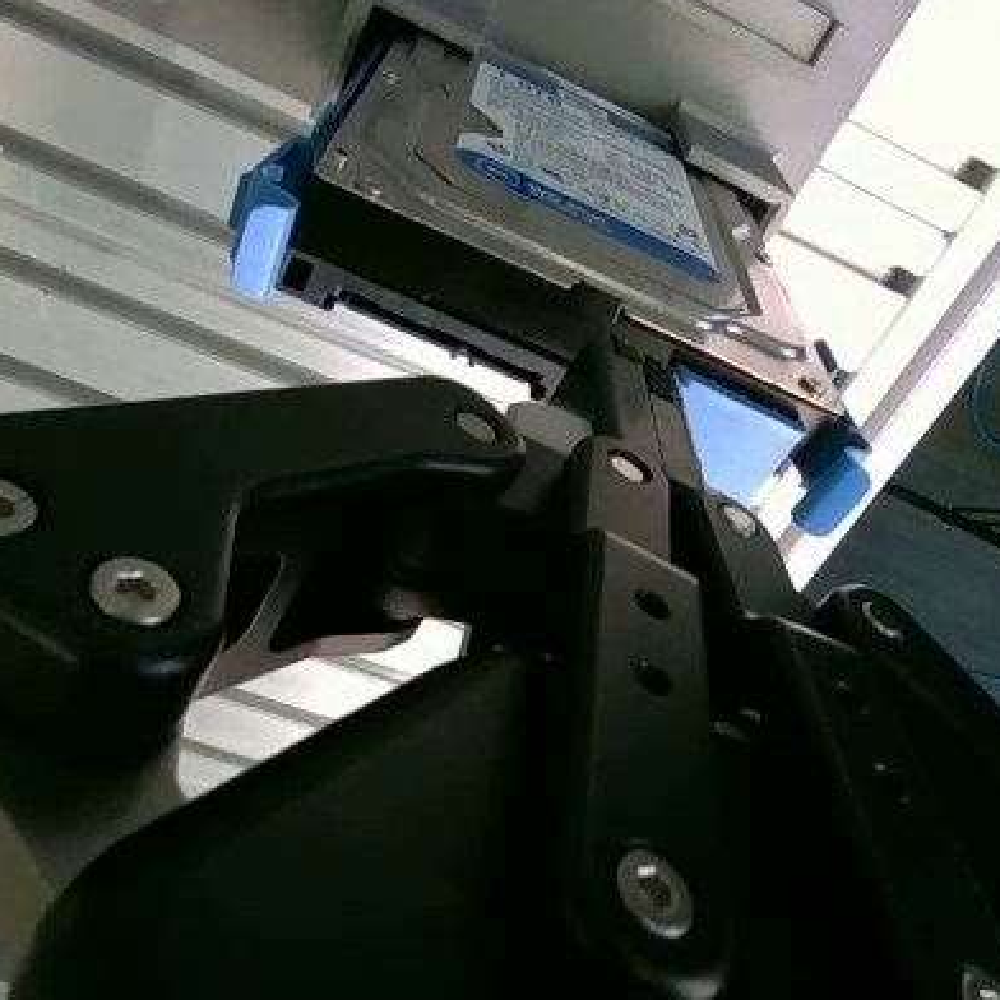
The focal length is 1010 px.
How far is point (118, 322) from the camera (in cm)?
34.2
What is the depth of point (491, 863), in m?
0.07
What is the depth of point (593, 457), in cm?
11.9
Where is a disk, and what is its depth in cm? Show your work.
Position in the image: (547, 164)
Opposite edges: (363, 93), (781, 290)
Size in the image = sqrt((781 - 363)**2 + (290 - 93)**2) = 462 px
True size ~ 9.6 cm
Depth = focal length * true size / size in the image = 1010 * 9.6 / 462 = 21.0 cm
